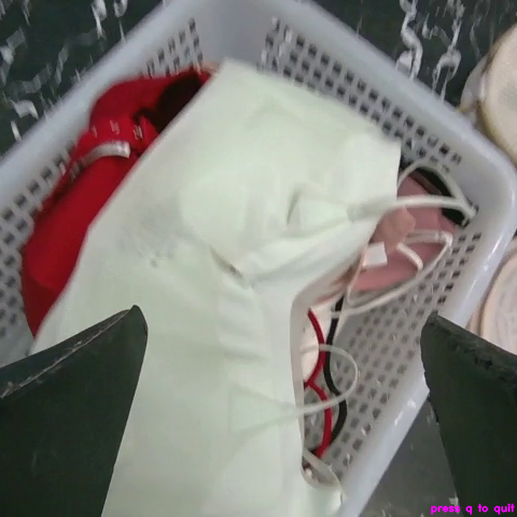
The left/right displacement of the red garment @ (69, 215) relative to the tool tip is 4.4 in to the left.
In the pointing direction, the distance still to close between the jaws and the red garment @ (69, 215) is 3.6 in.
